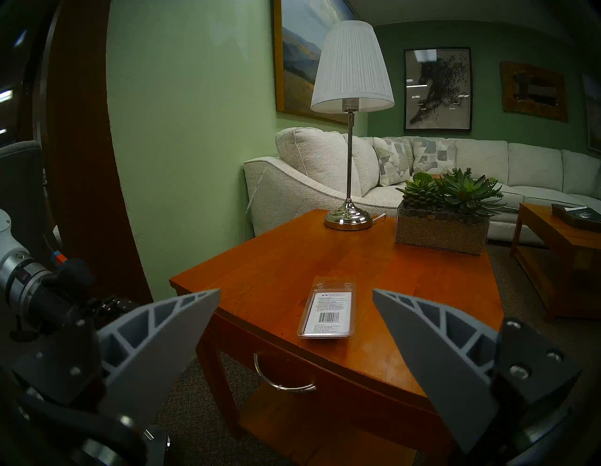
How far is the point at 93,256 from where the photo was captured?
0.567 meters

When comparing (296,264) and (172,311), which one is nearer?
(172,311)

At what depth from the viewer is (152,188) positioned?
74.4cm

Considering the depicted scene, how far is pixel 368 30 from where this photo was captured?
0.516m

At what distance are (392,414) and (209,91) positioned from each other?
111.7 cm

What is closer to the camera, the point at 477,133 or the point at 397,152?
the point at 397,152

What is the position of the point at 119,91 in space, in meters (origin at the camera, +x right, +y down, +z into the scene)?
(-0.548, -0.433, 0.591)

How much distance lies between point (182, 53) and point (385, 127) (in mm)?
2690

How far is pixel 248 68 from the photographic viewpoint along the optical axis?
1026 millimetres

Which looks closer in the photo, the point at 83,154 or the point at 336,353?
the point at 336,353

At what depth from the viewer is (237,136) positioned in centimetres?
103.6

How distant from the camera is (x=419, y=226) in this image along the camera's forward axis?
51.7 centimetres

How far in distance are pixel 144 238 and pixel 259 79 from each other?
3.089ft

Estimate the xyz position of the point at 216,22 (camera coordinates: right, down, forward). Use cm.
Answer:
(-34.4, -89.2, 82.2)

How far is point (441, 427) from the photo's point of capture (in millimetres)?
198

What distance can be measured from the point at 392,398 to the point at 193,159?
941mm

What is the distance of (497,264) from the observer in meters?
1.543

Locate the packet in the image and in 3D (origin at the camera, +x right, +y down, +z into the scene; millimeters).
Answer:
(328, 312), at (43, 112, 310)
